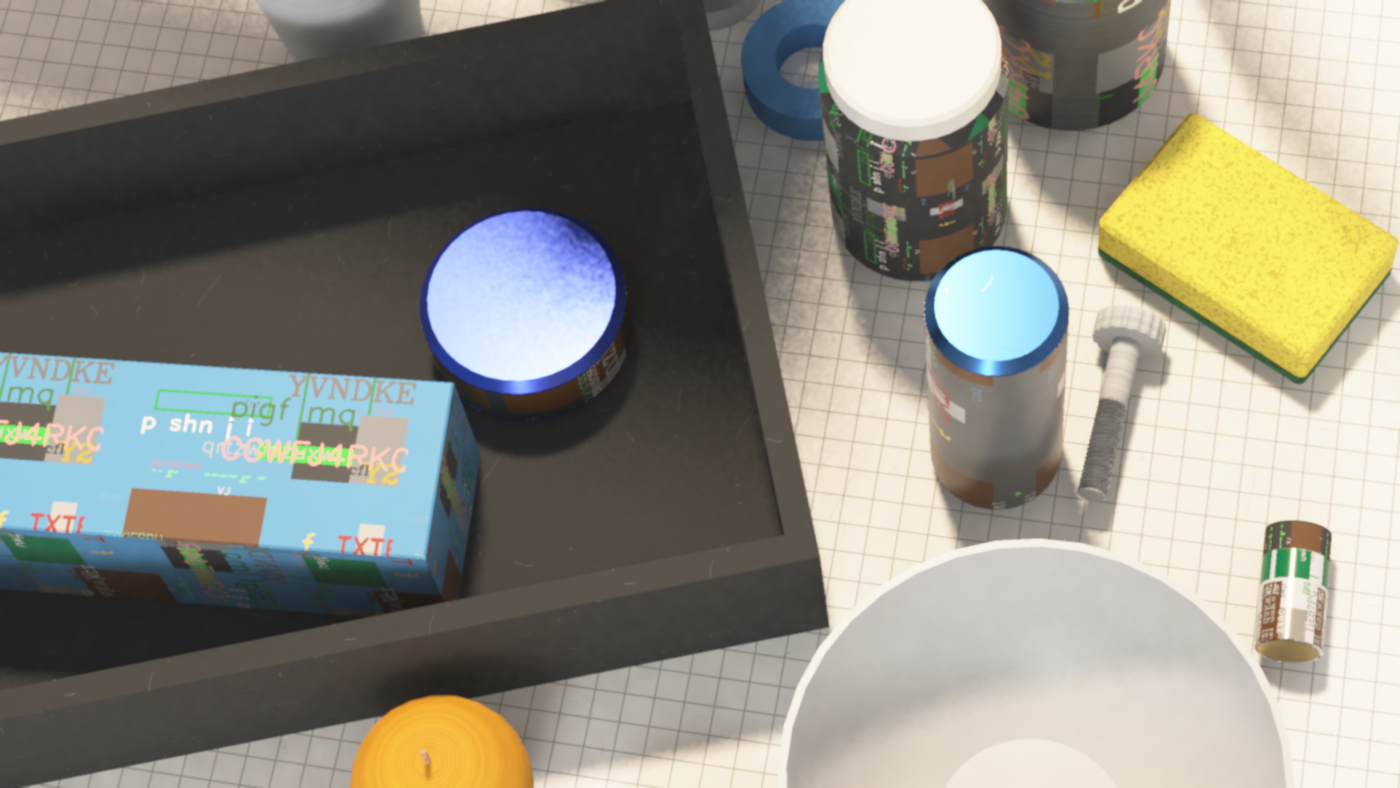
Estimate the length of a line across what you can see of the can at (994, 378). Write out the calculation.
True size: about 5.1 cm
Edge pixels: (927, 378), (1065, 378)
Apparent size = 1065 - 927 = 138 px
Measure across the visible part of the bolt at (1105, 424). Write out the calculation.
True size: about 8.2 cm
Edge pixels: (1087, 499), (1135, 307)
Apparent size = sqrt((1135 - 1087)^2 + (499 - 307)^2) = 198 px
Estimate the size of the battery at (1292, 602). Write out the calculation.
True size: about 5.5 cm
Edge pixels: (1287, 662), (1299, 520)
Apparent size = sqrt((1299 - 1287)^2 + (662 - 520)^2) = 143 px
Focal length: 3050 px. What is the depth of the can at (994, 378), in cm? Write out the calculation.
Depth = focal length * true size / apparent size = 3050 * 5.1 / 138 = 112.7 cm
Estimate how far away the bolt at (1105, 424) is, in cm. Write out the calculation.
Depth = focal length * true size / apparent size = 3050 * 8.2 / 198 = 126.3 cm
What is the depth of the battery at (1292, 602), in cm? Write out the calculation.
Depth = focal length * true size / apparent size = 3050 * 5.5 / 143 = 117.3 cm
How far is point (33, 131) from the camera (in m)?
1.25
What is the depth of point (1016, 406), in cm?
113.1
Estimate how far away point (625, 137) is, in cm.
130.7
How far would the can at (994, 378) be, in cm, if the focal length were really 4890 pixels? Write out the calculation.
Depth = focal length * true size / apparent size = 4890 * 5.1 / 138 = 180.7 cm
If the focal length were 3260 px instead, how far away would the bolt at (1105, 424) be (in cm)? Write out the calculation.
Depth = focal length * true size / apparent size = 3260 * 8.2 / 198 = 135.0 cm
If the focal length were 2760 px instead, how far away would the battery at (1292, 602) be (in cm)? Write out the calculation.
Depth = focal length * true size / apparent size = 2760 * 5.5 / 143 = 106.2 cm
